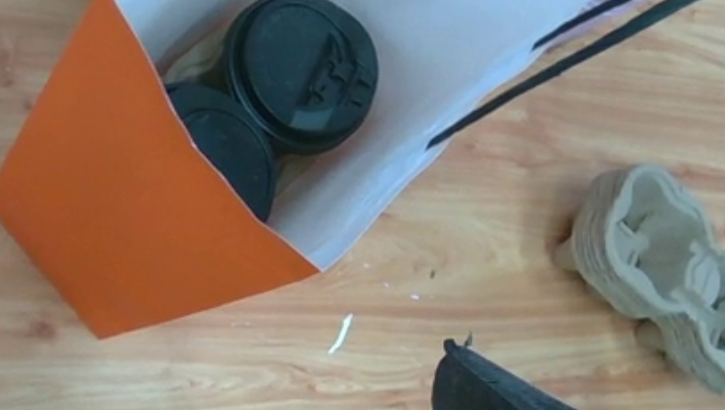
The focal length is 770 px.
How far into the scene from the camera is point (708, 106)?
0.84 meters

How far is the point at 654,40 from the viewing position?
32.38 inches

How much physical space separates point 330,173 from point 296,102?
0.173 ft

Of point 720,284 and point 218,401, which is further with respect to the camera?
point 720,284

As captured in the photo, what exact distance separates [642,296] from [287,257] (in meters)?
0.45

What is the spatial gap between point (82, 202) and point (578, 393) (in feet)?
1.56

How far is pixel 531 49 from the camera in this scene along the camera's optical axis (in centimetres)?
32.7

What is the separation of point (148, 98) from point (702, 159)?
27.68 inches

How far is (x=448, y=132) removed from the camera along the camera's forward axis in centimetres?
28.0

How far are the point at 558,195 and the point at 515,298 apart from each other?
10.7 cm

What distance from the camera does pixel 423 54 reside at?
0.43m

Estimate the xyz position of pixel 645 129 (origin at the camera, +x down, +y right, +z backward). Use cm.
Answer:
(-6.8, 25.7, -78.2)

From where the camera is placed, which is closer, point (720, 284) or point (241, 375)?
point (241, 375)

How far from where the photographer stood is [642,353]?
2.323ft

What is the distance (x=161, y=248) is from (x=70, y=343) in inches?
7.43

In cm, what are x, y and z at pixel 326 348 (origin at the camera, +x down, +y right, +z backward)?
(10.0, -2.6, -53.8)

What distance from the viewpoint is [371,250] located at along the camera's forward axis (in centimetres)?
57.8

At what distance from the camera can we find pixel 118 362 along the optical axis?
0.45 metres

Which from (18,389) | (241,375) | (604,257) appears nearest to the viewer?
(18,389)

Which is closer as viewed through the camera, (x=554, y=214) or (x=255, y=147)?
(x=255, y=147)

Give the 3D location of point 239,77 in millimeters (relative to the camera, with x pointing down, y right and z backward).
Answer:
(-67, -66, -408)

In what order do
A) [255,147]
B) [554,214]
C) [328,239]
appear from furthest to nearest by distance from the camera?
[554,214]
[255,147]
[328,239]

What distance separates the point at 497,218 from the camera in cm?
65.4
